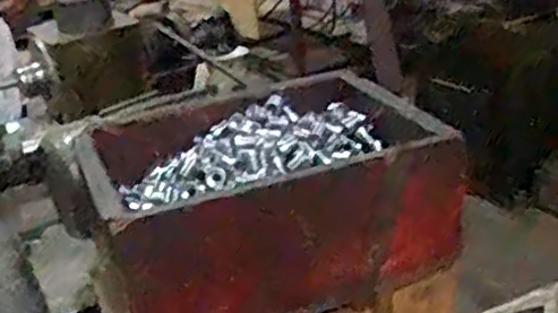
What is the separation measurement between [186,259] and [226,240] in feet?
0.140

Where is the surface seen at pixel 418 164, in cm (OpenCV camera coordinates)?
(13.1, 0.8, 69.1)

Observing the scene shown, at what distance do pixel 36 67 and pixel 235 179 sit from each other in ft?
2.464

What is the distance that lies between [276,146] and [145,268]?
20.2 cm

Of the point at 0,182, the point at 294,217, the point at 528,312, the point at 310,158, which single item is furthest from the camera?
the point at 0,182

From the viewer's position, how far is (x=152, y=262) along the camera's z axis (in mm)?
670

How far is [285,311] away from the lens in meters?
0.711

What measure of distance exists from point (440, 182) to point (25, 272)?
1.342ft

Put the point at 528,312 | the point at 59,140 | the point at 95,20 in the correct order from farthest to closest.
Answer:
the point at 95,20, the point at 59,140, the point at 528,312

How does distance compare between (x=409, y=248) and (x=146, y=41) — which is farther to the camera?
(x=146, y=41)

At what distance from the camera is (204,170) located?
2.464ft

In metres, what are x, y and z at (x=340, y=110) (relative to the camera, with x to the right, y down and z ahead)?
(0.071, -0.054, 0.855)

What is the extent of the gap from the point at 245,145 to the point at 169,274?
0.553 ft

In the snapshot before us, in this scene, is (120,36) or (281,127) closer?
(281,127)

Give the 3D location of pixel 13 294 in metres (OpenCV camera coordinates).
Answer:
(-0.250, 0.130, 0.666)

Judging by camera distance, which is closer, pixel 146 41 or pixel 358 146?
pixel 358 146

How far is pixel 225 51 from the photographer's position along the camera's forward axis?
156.3cm

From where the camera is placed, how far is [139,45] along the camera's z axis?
4.588 feet

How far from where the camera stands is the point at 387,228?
713 mm

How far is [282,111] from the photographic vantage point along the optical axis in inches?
33.21

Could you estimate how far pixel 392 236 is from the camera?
2.357 ft

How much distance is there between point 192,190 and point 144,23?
75.2 centimetres

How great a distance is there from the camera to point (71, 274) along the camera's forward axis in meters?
1.154
